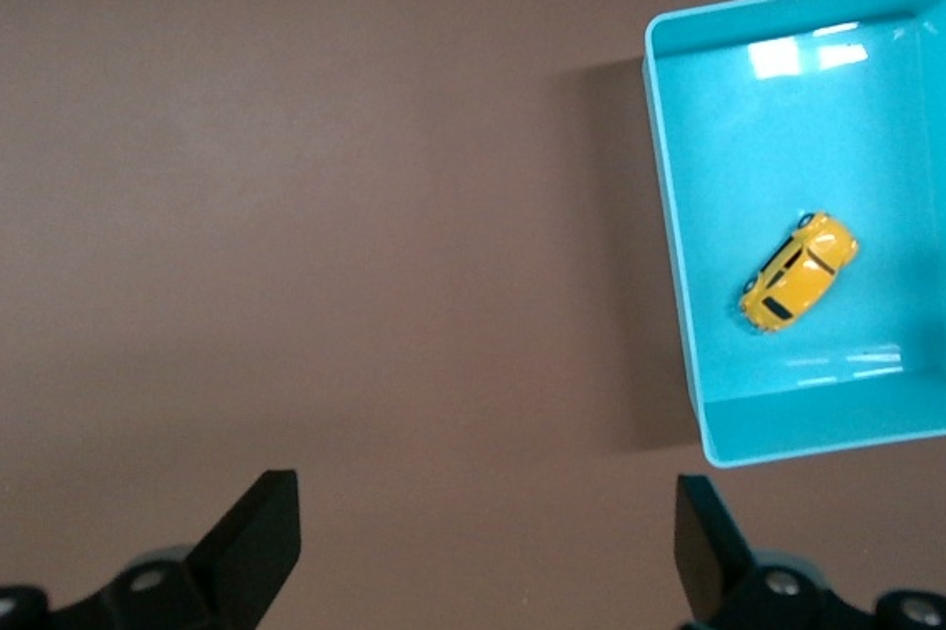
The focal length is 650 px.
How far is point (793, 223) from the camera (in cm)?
53.6
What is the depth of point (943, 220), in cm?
52.0
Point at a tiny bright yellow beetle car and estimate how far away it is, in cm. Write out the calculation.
Location: (822, 245)
Edge pixels: (754, 325), (841, 222)
Size in the image = sqrt((841 - 754)^2 + (325 - 222)^2) = 135 px
Real size ≈ 10.7 cm
Distance = focal length * real size / size in the image = 650 * 10.7 / 135 = 51.5 cm
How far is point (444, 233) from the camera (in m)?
0.548
